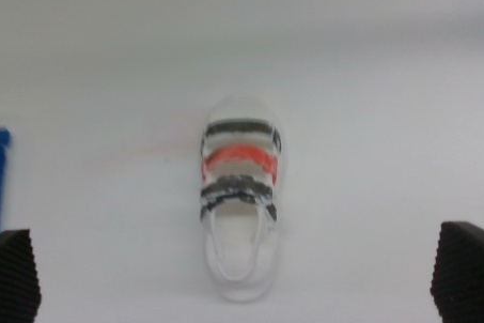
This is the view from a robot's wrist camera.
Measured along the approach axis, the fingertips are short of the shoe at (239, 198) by 15cm.
